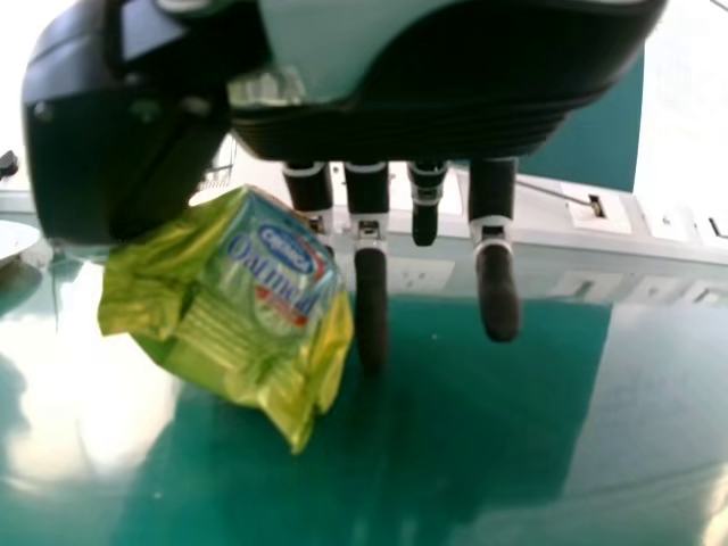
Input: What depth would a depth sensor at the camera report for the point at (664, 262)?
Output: Approx. 510 mm.
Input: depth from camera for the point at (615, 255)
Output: Approx. 532 mm.
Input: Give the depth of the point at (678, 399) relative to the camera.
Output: Approx. 146 mm.
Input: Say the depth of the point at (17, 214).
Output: Approx. 450 mm.
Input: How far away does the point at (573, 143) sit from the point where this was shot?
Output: Approx. 638 mm.
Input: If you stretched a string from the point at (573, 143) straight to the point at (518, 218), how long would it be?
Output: Approx. 195 mm.
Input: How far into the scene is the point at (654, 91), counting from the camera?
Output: Approx. 625 mm.
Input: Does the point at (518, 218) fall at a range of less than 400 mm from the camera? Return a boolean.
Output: False
